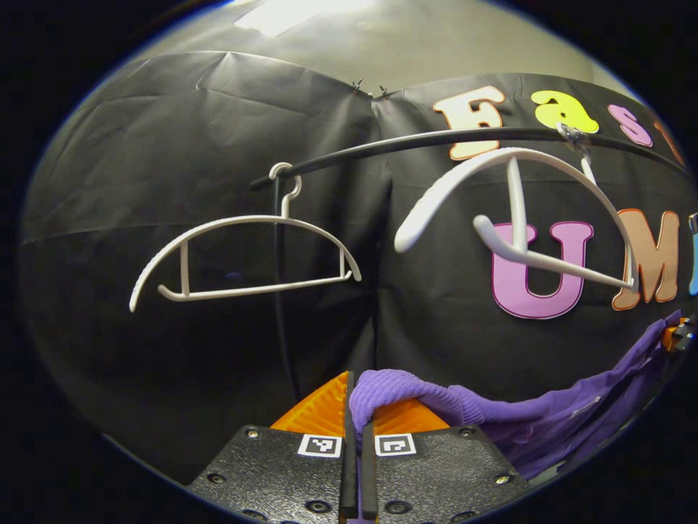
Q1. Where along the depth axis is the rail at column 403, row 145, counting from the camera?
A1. 20.7 centimeters

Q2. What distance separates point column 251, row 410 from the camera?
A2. 40.0 centimeters

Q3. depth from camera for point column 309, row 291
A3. 53.6 centimeters

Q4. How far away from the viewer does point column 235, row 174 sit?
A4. 38.6 centimeters

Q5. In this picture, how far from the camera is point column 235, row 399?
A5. 37.9 centimeters

